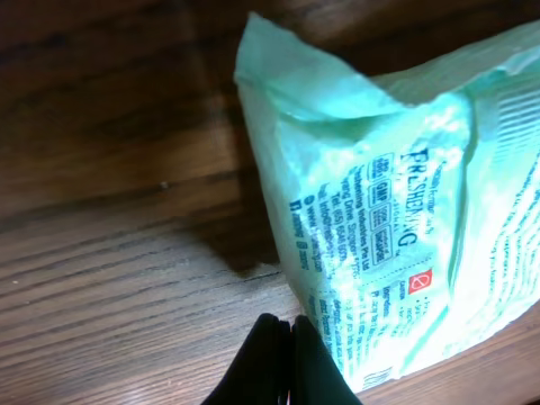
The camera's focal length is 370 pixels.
Which is farther away in this picture, the point at column 491, row 350 or the point at column 405, row 19? Reply in plain English. Answer: Of the point at column 491, row 350 and the point at column 405, row 19, the one sitting further away is the point at column 491, row 350.
depth from camera for the point at column 505, row 20
I need it in millimeters. Reply in plain English. Answer: In this image, the depth of the point at column 505, row 20 is roughly 64 mm.
I'd like to know the distance between the point at column 110, row 143 and the point at column 405, row 19. I need it in millimeters. Reply in plain English. Answer: The estimated distance from the point at column 405, row 19 to the point at column 110, row 143 is 53 mm.
Distance of the point at column 471, row 72 relative to the point at column 505, row 20 (millimeters)? Reply in plain English. Answer: The segment joining the point at column 505, row 20 and the point at column 471, row 72 has a length of 27 mm.
What is the true 3D distance from the point at column 392, row 39 to the point at column 491, row 350 (millimeters)? Reply in plain English. Answer: distance from the point at column 392, row 39 to the point at column 491, row 350 is roughly 196 mm
Could you estimate how far the point at column 110, row 143 is from the camera (millimeters)? Reply in plain English. Answer: The point at column 110, row 143 has a depth from the camera of 62 mm.
Estimate how far from the lens the point at column 392, row 39 is. I need it in millimeters. Reply in plain English. Answer: The point at column 392, row 39 is at a depth of 62 mm.
In terms of distance from the camera, does the point at column 471, row 72 exceed the point at column 251, row 286? True or false? Answer: false
